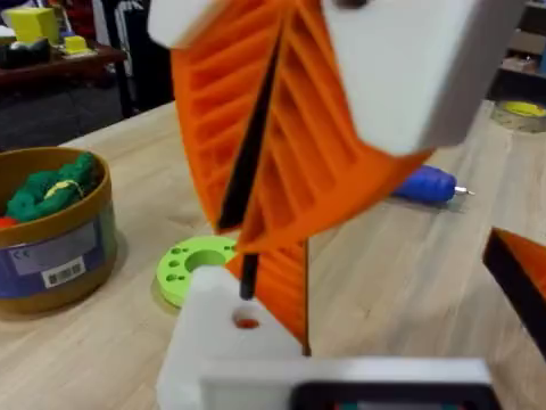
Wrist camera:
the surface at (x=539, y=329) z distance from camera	12.5cm
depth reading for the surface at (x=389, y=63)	8.7cm
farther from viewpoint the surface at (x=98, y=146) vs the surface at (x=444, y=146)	The surface at (x=98, y=146)
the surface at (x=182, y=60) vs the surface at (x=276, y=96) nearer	The surface at (x=276, y=96)
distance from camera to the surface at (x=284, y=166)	12.1cm
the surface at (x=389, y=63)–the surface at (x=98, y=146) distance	63.7cm
